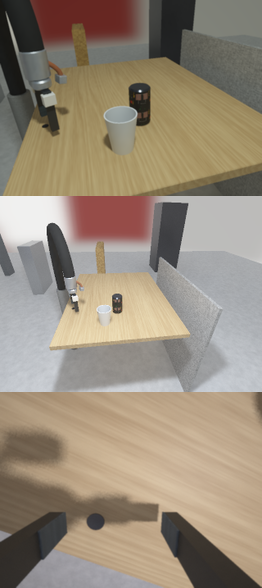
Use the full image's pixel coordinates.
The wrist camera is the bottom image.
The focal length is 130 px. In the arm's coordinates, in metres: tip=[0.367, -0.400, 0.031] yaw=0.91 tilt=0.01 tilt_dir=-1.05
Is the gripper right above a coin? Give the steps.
Coin: at (95, 521)
Going straight down, the gripper lands at: (116, 513)
Error right in the image ≈ -0.024 m
Error up in the image ≈ -0.010 m
Image right, in the arm's axes = (cos(yaw), sin(yaw)) = (cos(0.91), sin(0.91)) = (0.614, 0.790)
Image up, in the arm's axes = (-sin(yaw), cos(yaw)) = (-0.790, 0.614)
Move = error right · image right + error up · image up = -0.024 · (0.614, 0.790) + (-0.010) · (-0.790, 0.614) = (-0.007, -0.025) m
Target = tip + move = (0.367, -0.400) + (-0.007, -0.025) = (0.360, -0.425) m
Distance to move = √((-0.007)² + (-0.025)²) = 0.026 m
Lined up (within 0.02 m)? 0.026 ≥ 0.02, so no
